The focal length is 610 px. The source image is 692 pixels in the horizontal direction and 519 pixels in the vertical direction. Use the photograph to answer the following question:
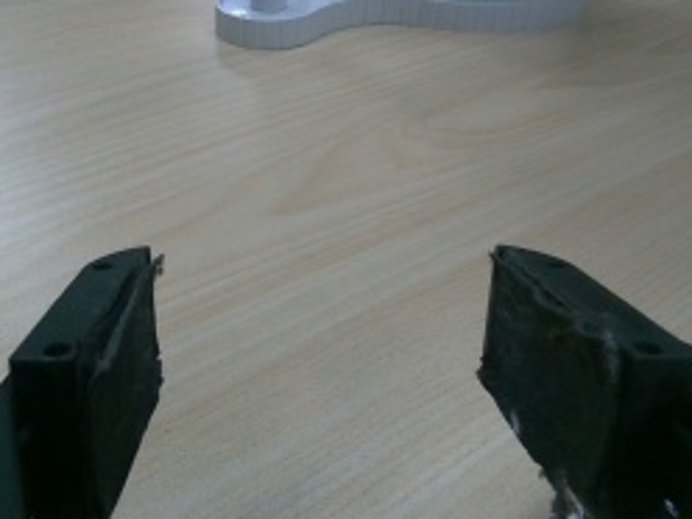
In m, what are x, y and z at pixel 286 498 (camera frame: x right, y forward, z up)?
(-0.013, 0.132, -0.052)

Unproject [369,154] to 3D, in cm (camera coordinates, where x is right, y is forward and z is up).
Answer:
(0.9, 24.2, 4.1)

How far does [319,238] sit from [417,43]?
0.576ft

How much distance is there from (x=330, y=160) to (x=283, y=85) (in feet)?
0.219

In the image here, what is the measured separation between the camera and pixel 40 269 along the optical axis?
17.8 centimetres

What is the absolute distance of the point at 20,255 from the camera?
0.181 m

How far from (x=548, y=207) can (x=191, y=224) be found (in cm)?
12.6

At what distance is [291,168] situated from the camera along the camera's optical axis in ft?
0.756

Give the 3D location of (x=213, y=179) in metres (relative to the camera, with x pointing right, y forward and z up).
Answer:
(-0.050, 0.221, 0.030)

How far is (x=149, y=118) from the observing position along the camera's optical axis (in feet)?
0.823

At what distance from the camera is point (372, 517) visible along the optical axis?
13.1 cm

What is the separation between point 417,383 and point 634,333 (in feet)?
0.285

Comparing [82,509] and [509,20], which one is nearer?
[82,509]

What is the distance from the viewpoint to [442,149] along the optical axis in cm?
24.9

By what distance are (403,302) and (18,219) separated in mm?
131

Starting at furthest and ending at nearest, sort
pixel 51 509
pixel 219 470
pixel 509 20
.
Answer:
pixel 509 20, pixel 219 470, pixel 51 509

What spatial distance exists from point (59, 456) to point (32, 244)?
0.140 metres

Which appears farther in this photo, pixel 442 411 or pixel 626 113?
pixel 626 113

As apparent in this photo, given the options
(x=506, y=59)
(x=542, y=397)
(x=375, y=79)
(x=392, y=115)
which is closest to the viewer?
(x=542, y=397)

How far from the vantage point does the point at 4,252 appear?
0.181 m

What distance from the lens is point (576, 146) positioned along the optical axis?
0.852 feet

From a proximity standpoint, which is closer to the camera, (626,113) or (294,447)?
(294,447)

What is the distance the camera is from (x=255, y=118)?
0.258 m
